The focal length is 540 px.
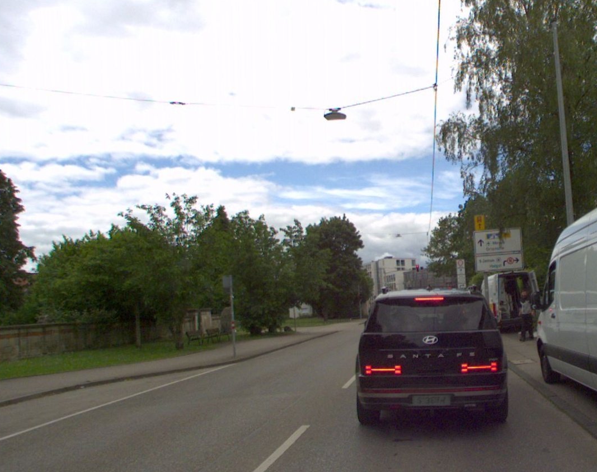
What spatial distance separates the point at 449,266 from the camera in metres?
59.4

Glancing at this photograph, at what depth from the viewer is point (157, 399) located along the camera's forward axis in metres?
10.9

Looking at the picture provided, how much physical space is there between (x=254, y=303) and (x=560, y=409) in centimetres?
2825

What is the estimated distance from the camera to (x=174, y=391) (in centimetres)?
1225

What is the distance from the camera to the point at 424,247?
6180 centimetres

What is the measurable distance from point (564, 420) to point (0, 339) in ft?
71.1

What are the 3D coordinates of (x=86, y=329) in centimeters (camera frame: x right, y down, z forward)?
(-957, 452, 2828)

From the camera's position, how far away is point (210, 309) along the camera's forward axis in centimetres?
4540

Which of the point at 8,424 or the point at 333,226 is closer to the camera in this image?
the point at 8,424

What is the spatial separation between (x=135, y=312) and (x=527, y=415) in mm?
23748

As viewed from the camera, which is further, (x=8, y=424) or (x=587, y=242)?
(x=8, y=424)

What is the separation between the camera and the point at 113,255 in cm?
2673

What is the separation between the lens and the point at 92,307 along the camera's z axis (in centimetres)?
3040

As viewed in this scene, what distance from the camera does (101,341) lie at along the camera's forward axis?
29461 mm

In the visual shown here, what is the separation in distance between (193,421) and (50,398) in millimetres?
6702

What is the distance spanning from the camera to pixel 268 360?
18724 mm

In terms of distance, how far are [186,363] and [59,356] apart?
7.89m

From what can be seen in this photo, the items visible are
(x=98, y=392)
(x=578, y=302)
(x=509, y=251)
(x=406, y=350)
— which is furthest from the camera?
(x=509, y=251)

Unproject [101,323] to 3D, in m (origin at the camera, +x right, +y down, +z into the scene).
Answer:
(-9.33, 4.44, 29.61)

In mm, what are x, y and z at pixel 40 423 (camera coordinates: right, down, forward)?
(-4110, 3107, 9887)

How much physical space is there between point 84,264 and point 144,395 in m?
15.4

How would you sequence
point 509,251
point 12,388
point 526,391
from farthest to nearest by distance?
point 509,251 > point 12,388 > point 526,391

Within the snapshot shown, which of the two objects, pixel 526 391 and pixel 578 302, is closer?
pixel 578 302
